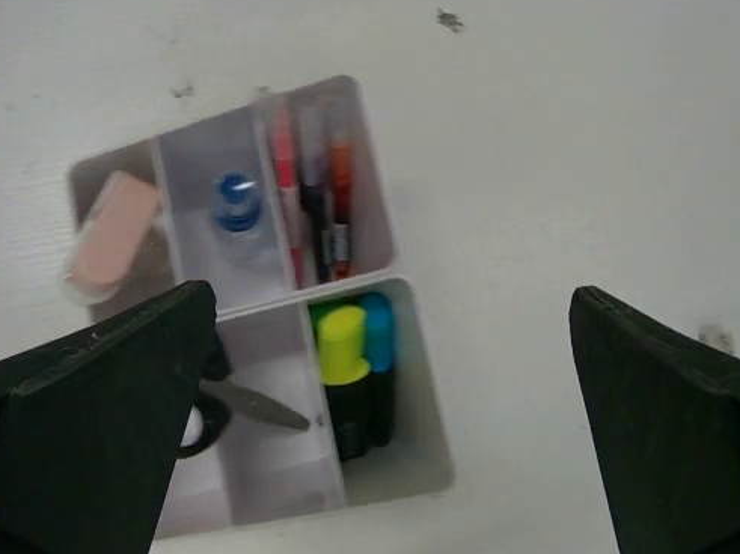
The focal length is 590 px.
Prompt: if the fingers only open to 6.1 centimetres, is the beige eraser narrow enough for them? Yes or no?
Response: yes

Prompt: Relative to the beige eraser, is the white divided box at column 262, row 473 on the left or the right in the image?
Response: right

Prompt: Which direction in the image, down or up, should the white divided box at column 262, row 473 be moved toward the beige eraser?
Response: up

